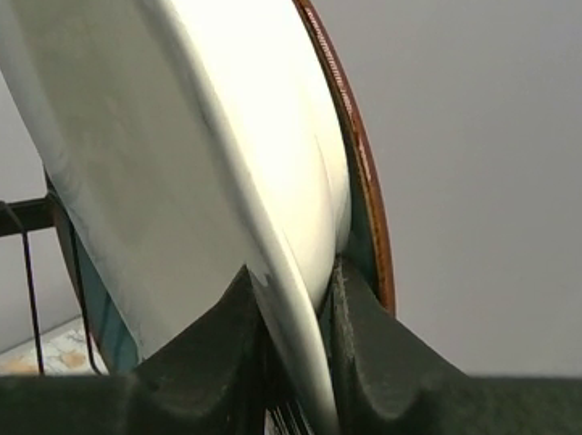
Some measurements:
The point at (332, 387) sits 101mm from the camera.
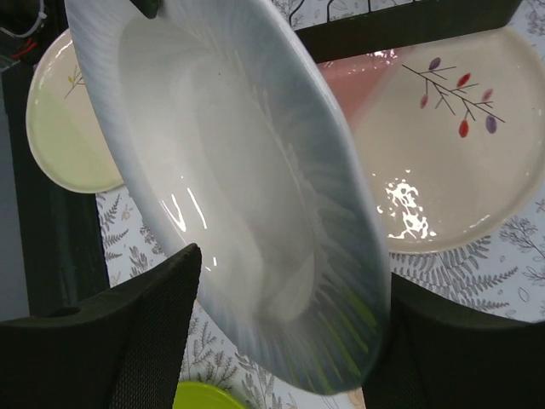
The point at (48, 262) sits 400mm from the camera.
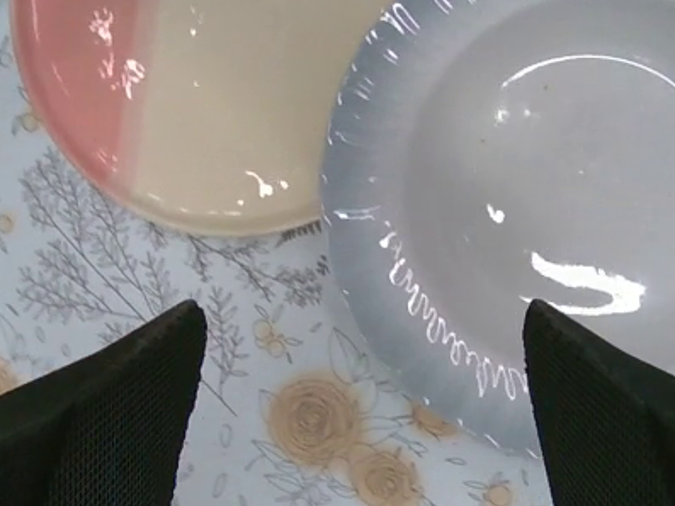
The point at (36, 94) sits 310mm from the camera.
